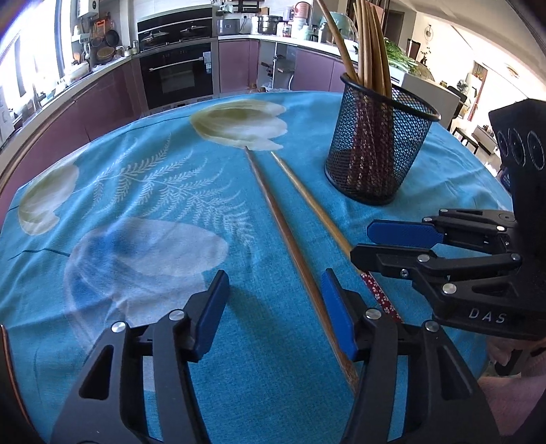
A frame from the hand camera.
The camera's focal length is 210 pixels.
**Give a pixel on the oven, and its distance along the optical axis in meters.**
(177, 75), 1.634 metres

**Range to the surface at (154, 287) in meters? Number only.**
0.119

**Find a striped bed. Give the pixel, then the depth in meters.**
no striped bed in view

